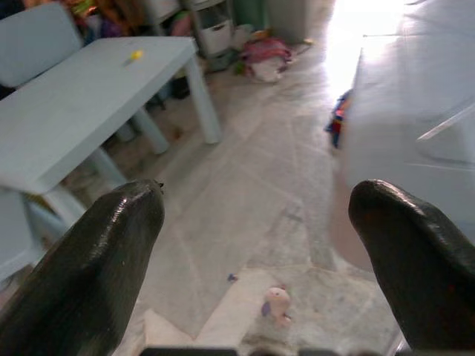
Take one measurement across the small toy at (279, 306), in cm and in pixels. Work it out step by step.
Physical size ≈ 7.5 cm
Opposite edges: (262, 307), (289, 306)
Size in pixels = √((289 - 262)² + (307 - 306)²) = 27 px
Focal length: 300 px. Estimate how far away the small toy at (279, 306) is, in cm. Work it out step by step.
Distance from the camera = focal length × physical size / size in pixels = 300 × 7.5 / 27 = 83.3 cm
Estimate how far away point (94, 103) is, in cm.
85.6
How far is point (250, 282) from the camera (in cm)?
88.6
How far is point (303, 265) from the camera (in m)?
0.897
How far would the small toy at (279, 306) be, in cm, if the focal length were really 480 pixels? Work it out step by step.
Distance from the camera = focal length × physical size / size in pixels = 480 × 7.5 / 27 = 133.3 cm
